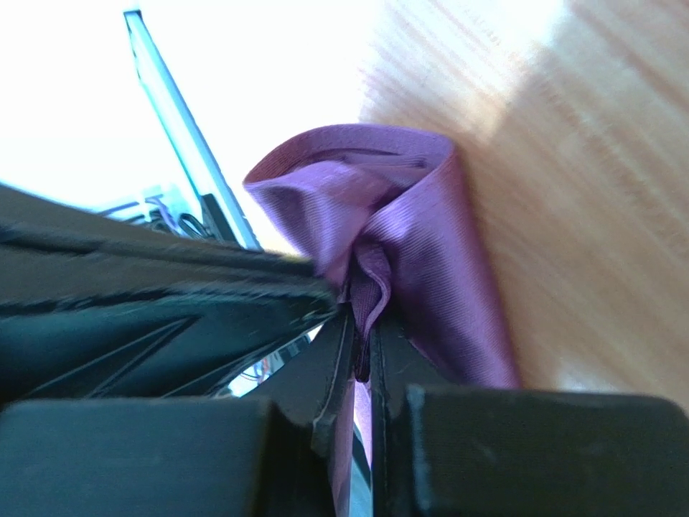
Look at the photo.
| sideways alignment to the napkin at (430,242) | 1.7 cm right |
